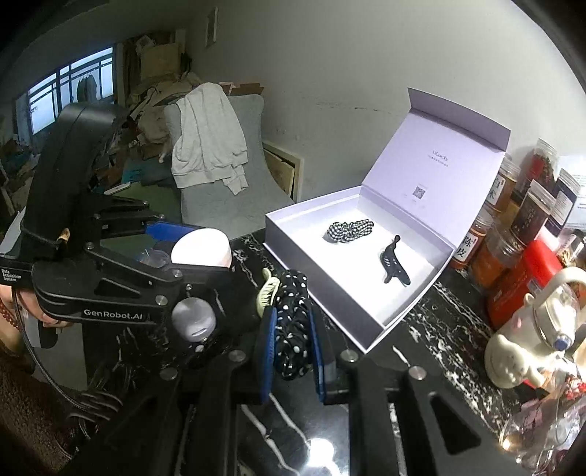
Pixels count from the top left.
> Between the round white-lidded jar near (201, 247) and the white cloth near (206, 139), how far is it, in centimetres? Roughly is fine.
It comes to 77 cm.
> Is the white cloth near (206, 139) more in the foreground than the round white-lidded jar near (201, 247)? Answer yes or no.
No
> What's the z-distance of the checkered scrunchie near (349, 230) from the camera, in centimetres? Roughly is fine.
I'd estimate 36 cm.
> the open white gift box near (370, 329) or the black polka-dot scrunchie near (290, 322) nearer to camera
Going with the black polka-dot scrunchie.
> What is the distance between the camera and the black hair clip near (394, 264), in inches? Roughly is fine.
13 in from the camera.
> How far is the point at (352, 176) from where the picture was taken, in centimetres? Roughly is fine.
Around 72 cm.
